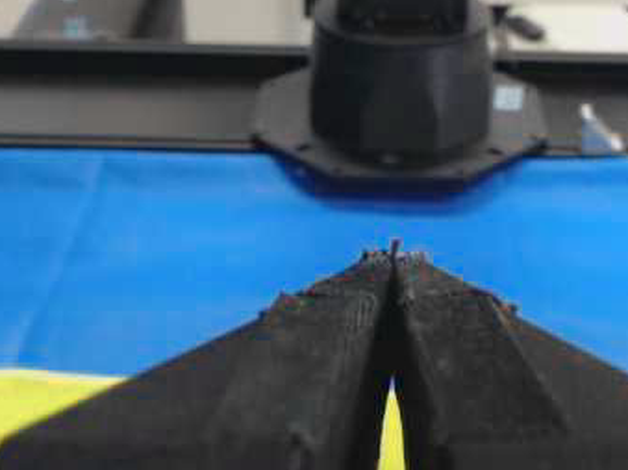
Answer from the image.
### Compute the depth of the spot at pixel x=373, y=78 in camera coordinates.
75cm.

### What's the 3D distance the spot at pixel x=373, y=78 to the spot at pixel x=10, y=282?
25cm.

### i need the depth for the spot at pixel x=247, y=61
94cm.

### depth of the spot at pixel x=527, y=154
80cm.

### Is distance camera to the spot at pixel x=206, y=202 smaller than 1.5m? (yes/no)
Yes.

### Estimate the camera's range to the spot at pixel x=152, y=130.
86cm.

